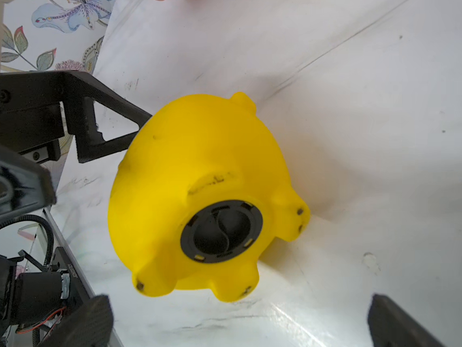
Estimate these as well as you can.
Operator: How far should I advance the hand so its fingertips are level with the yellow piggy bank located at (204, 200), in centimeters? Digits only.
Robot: 3.9
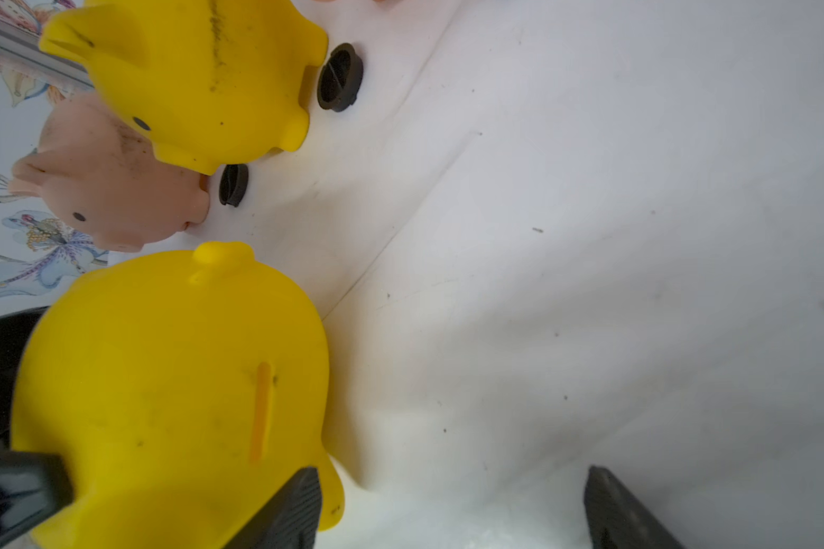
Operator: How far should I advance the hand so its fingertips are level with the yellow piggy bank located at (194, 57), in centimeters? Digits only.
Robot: 13.2
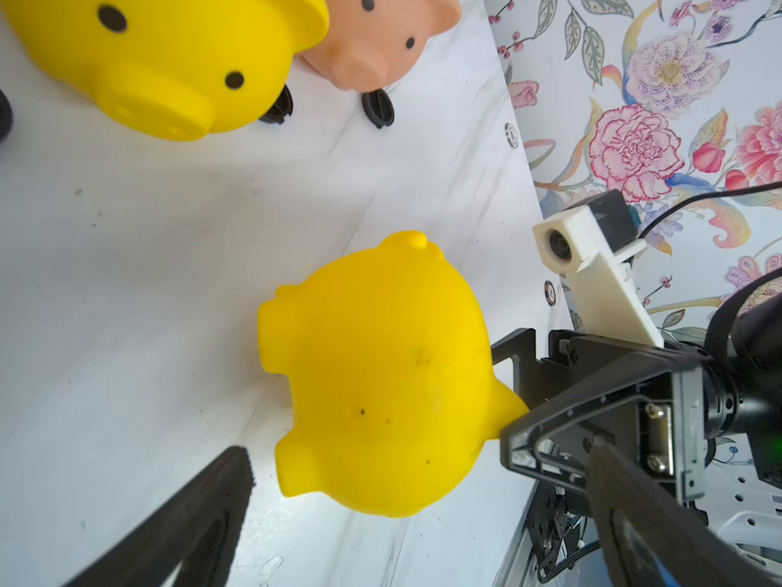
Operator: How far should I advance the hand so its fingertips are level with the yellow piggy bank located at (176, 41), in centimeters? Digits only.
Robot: 7.5
